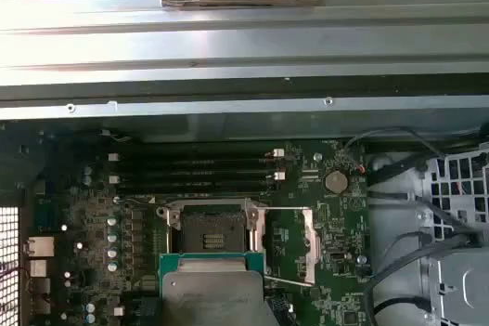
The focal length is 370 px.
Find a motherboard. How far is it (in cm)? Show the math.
Location: (121, 204)
Edge pixels: (32, 246), (368, 246)
Size in the image = 368 - 32 = 336 px
True size: about 29.7 cm
Distance = focal length * true size / size in the image = 370 * 29.7 / 336 = 32.7 cm
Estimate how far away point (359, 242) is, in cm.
33.4
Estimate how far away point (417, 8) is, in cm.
37.2
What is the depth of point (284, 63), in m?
0.369
